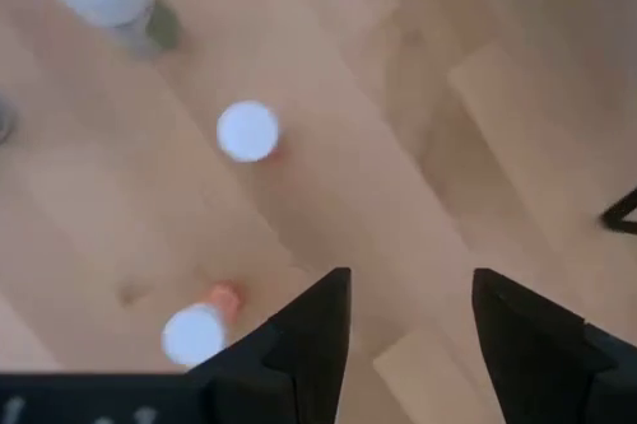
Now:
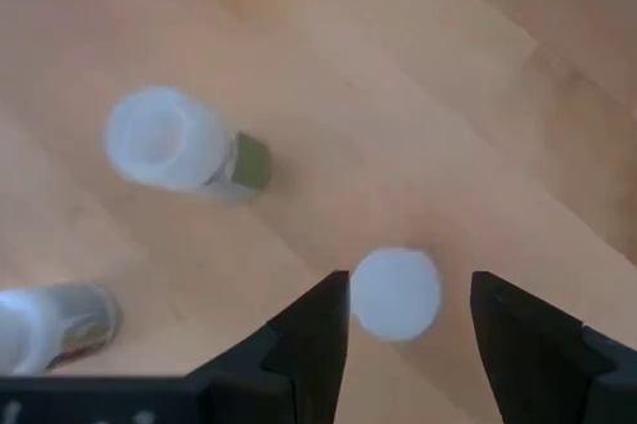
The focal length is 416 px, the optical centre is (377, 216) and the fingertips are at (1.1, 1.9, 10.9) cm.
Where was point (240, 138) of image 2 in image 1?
[156, 1]
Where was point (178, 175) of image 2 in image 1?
[100, 11]
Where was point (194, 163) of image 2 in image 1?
[120, 5]
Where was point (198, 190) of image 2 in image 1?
[111, 29]
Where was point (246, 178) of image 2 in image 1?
[156, 35]
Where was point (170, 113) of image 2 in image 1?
out of view
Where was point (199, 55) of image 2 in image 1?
out of view
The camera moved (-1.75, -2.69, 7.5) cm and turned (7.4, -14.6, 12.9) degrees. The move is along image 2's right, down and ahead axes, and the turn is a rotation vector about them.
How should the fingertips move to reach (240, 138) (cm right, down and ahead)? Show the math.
Same point in image 1: (156, 1)
Lens distortion: small, but the point shifts too little to triangulate reliably
Depth by eye ~ 15.3 cm
Right of the camera = (x - centre x) * depth / focal length = (240 - 377) * 15.3 / 416 = -5.0 cm
Down from the camera = (y - centre y) * depth / focal length = (138 - 216) * 15.3 / 416 = -2.9 cm
Offset = (right, down, depth) - fingertips = (-5.0, -2.9, 15.3) - (1.1, 1.9, 10.9) = (-6.1, -4.8, 4.4) cm
Between the fingers? no
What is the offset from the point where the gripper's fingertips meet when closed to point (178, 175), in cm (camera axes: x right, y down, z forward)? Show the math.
Same point in image 1: (100, 11)
Lens distortion: small, but the point shifts too little to triangulate reliably
Depth by eye ~ 13.1 cm
Right of the camera = (x - centre x) * depth / focal length = (178 - 377) * 13.1 / 416 = -6.3 cm
Down from the camera = (y - centre y) * depth / focal length = (175 - 216) * 13.1 / 416 = -1.3 cm
Offset = (right, down, depth) - fingertips = (-6.3, -1.3, 13.1) - (1.1, 1.9, 10.9) = (-7.4, -3.2, 2.2) cm
Between the fingers? no
